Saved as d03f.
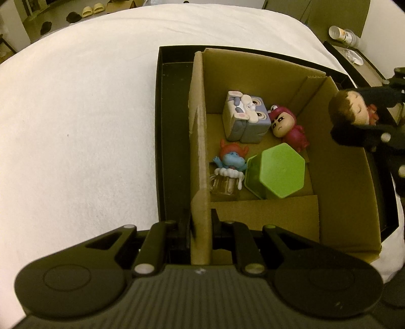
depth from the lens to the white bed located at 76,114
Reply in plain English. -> Somewhere near 21.2 cm.
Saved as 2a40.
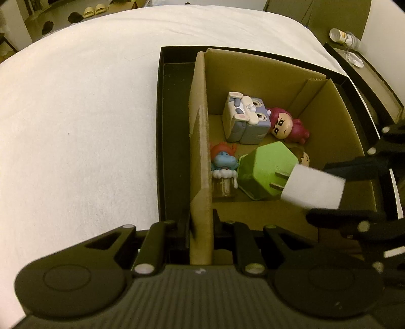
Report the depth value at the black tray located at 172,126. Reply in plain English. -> 22.1 cm or so.
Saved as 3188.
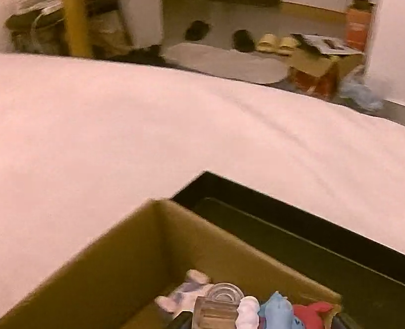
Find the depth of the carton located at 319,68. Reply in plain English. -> That's 138.3 cm.
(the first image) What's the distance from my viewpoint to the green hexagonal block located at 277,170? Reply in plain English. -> Looks like 15.0 cm.
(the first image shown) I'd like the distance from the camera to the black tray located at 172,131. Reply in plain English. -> That's 21.7 cm.
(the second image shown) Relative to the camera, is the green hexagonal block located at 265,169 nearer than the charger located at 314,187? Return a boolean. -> False
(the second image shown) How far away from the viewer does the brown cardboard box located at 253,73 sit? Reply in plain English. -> Roughly 16.9 cm from the viewpoint.
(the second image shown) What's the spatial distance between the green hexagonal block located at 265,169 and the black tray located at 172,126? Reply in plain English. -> I get 12.2 cm.
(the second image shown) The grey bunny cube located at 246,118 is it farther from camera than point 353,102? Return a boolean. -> False
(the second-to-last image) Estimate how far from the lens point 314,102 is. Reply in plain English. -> Its depth is about 19.0 cm.
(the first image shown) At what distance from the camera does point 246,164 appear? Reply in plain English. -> Roughly 18.0 cm.
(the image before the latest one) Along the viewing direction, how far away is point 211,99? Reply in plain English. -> Approximately 20.1 cm.
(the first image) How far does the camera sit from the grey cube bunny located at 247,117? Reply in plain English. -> Close to 17.5 cm.
